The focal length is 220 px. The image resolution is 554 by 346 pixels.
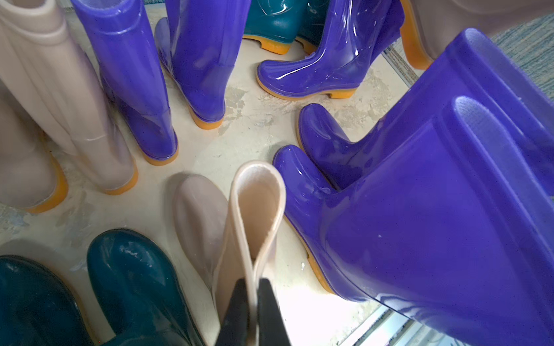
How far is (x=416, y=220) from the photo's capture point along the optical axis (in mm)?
196

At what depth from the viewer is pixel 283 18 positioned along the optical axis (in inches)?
18.38

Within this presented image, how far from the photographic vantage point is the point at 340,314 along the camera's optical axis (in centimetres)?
35.8

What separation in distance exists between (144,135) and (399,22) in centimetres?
50.2

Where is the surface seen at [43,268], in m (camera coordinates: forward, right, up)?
(0.245, -0.282, -0.108)

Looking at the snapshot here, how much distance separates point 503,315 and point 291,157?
279 mm

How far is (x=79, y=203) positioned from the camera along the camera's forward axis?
296mm

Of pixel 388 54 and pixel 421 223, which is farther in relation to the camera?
pixel 388 54

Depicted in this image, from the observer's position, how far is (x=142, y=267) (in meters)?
0.258

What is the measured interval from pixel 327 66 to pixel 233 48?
0.258 m

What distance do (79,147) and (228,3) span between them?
0.198m

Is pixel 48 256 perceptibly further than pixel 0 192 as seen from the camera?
Yes

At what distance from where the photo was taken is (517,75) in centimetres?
21.6

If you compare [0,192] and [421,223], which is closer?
[421,223]

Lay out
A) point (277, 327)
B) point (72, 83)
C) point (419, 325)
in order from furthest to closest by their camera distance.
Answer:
1. point (419, 325)
2. point (72, 83)
3. point (277, 327)

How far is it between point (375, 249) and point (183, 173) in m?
0.291

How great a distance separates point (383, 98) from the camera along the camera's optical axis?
58.2cm

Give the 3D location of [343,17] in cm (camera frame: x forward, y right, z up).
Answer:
(41.3, 12.0, 26.9)

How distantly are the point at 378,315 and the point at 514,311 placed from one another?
0.266 m

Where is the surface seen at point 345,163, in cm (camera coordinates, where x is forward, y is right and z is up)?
(37.8, 11.1, 1.6)

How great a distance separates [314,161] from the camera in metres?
0.422

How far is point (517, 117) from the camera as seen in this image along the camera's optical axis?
21.0 cm

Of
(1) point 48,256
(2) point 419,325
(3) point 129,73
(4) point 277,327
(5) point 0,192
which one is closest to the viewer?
(4) point 277,327
